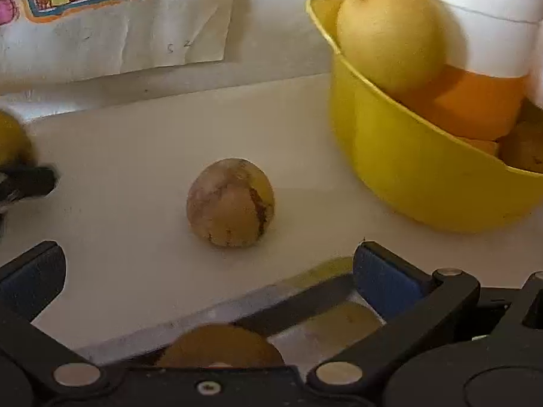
Q: What gripper opening do I need for the round brown fruit?
A. 4.7 centimetres
B. 2.6 centimetres
A: A
Q: What distance separates the round brown fruit from the camera?
A. 31.6 centimetres
B. 22.3 centimetres
A: B
Q: Distance of the large pale pear from the lens?
A. 28.6 centimetres
B. 7.1 centimetres
C. 18.0 centimetres
D. 11.3 centimetres
A: C
Q: How far away does the yellow bowl sit from the point where this was shot?
A. 9.9 centimetres
B. 20.5 centimetres
A: B
Q: When you look at this photo, can you tell me which of the two, the metal tray or the kiwi, is positioned farther away from the camera that took it?
A. the kiwi
B. the metal tray
A: B
